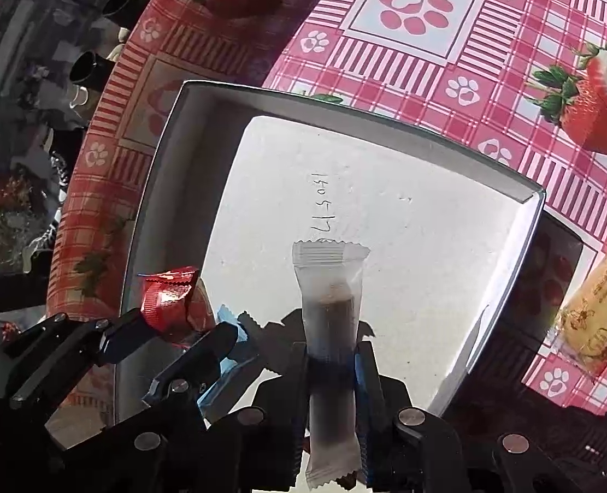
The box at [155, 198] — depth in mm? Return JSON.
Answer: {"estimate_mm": 205}
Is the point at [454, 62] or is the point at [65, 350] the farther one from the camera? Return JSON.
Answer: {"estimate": "point at [454, 62]"}
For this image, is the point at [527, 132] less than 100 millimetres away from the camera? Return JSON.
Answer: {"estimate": false}
